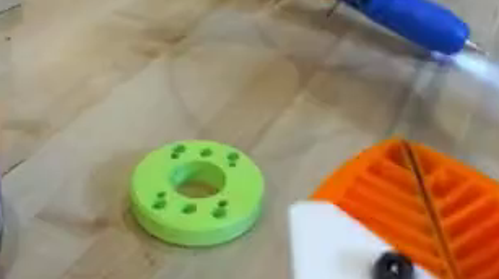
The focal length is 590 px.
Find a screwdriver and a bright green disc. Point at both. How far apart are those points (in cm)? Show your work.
Screwdriver: at (392, 5), depth ≈ 58.8 cm
Bright green disc: at (197, 182), depth ≈ 41.1 cm
Gap across the image ≈ 23.6 cm
Depth gap = 58.8 - 41.1 = 17.7 cm
Straight-line distance = √(gap across the image² + depth gap²) = √(23.6² + 17.7²) = 29.5 cm
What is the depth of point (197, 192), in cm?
40.4
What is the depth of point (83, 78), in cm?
51.1
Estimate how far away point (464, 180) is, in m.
0.142
